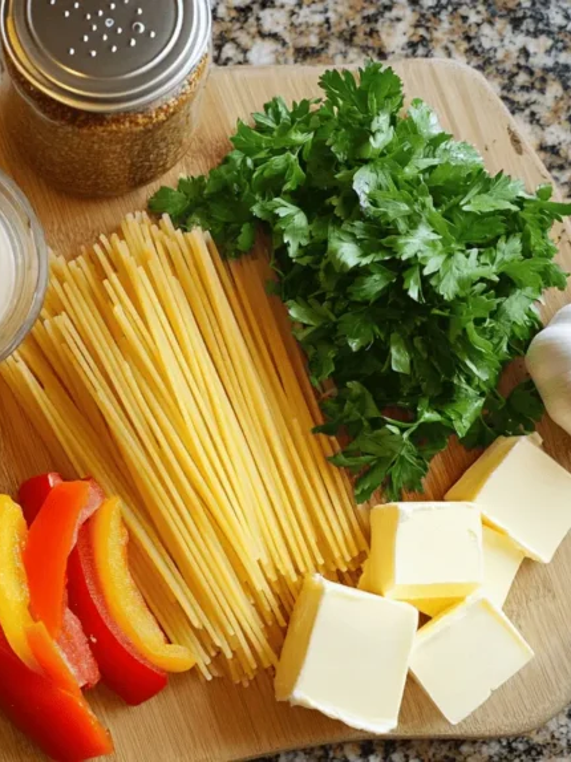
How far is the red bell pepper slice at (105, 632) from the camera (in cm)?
62.2
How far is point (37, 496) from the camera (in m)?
0.629
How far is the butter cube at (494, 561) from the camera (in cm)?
63.4
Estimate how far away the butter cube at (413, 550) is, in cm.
61.7
